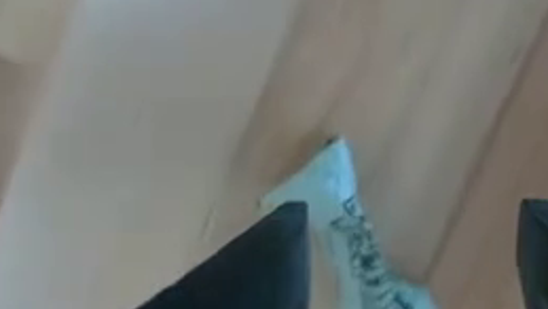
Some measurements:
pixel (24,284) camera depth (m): 0.17
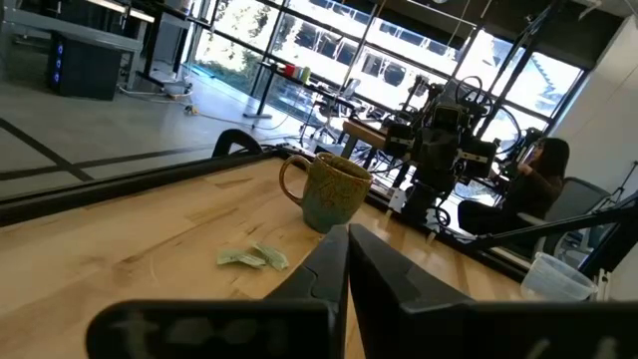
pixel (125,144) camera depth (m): 2.59
